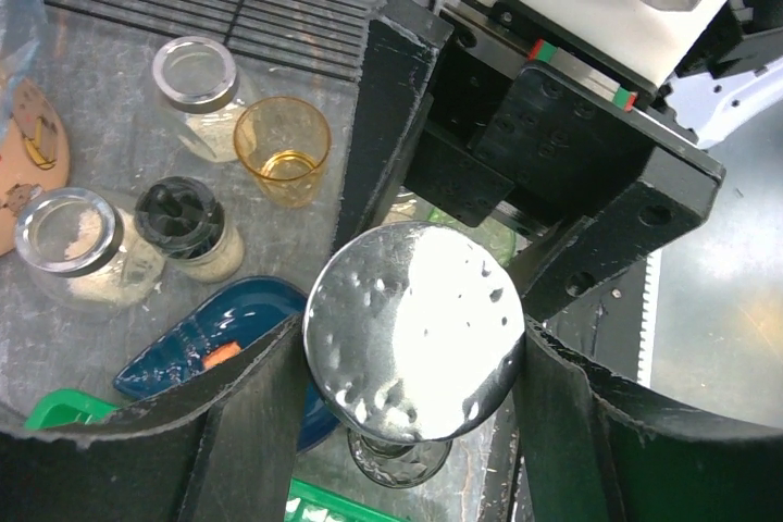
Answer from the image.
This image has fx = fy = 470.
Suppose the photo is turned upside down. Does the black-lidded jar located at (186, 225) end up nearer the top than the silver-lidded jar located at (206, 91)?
yes
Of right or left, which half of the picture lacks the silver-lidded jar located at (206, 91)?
right
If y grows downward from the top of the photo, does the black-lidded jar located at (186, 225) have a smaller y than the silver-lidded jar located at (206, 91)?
no
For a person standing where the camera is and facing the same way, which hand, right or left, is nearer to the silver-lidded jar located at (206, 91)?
left
